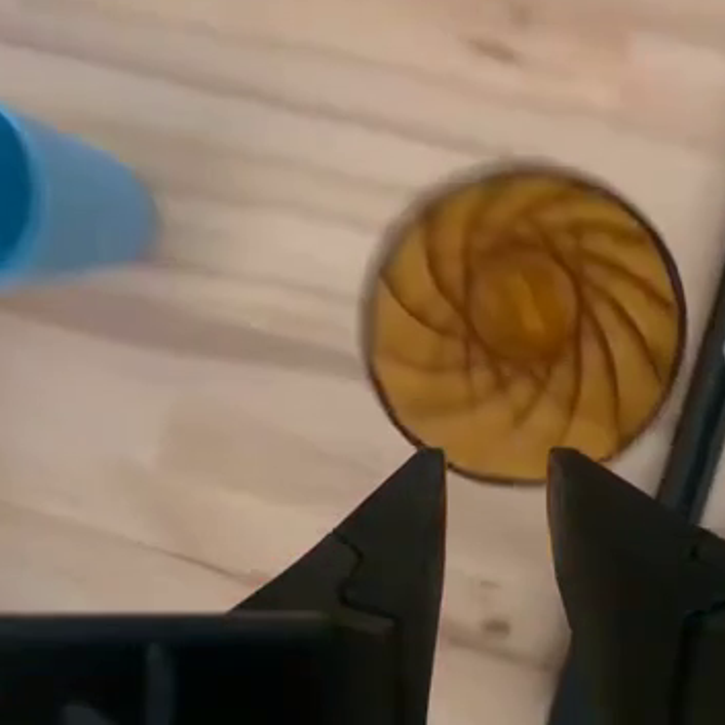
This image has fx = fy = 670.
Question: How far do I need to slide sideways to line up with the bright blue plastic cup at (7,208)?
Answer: 8.9 in to the left to line up with the bright blue plastic cup at (7,208).

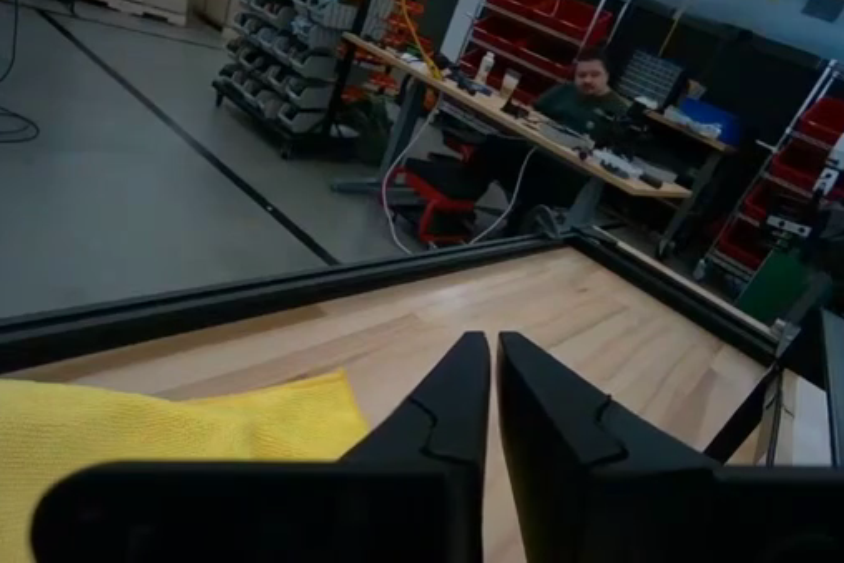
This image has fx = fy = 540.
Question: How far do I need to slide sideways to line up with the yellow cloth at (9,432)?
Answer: 7.2 in to the left to line up with the yellow cloth at (9,432).

